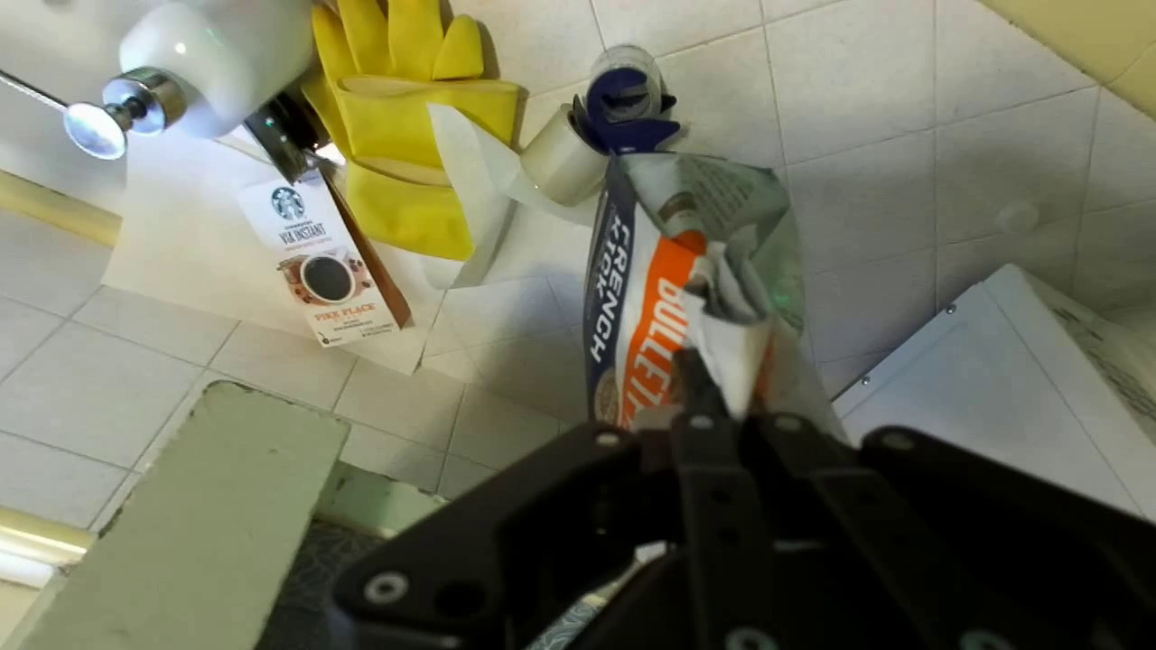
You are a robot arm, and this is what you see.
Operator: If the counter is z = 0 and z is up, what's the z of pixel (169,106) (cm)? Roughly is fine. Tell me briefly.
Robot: It's 16 centimetres up.
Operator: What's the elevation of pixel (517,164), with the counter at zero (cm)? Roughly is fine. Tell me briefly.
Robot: Its height is 5 centimetres.
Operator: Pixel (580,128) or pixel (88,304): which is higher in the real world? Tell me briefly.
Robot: It's pixel (88,304).
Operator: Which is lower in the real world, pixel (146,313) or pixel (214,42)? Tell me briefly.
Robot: Pixel (146,313) is lower.
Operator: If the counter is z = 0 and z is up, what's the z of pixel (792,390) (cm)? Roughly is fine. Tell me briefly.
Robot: Its height is 38 centimetres.
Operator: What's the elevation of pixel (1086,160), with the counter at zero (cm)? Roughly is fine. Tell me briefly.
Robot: It's 0 centimetres up.
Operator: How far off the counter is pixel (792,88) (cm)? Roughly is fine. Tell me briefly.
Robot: Its height is 0 centimetres.
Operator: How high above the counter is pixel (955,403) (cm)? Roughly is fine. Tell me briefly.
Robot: It's 10 centimetres up.
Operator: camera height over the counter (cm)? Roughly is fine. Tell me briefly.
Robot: The camera is at 49 centimetres.
